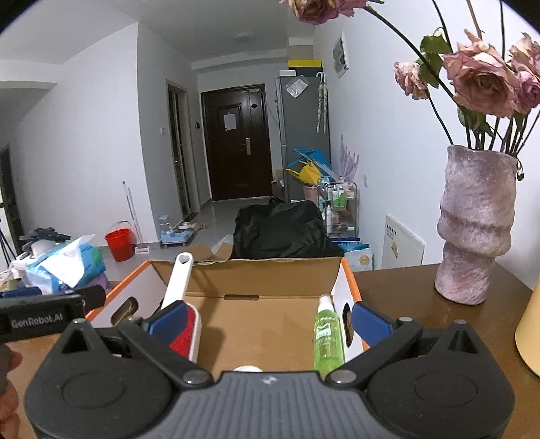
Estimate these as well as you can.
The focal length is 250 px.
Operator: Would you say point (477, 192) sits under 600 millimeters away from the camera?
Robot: yes
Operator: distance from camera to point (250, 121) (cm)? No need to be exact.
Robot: about 409 centimeters
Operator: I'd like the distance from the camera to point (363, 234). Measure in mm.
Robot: about 1734 millimeters
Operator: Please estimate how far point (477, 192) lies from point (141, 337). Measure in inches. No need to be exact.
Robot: about 15 inches
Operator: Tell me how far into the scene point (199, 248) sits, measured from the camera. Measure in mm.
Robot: about 1952 millimeters
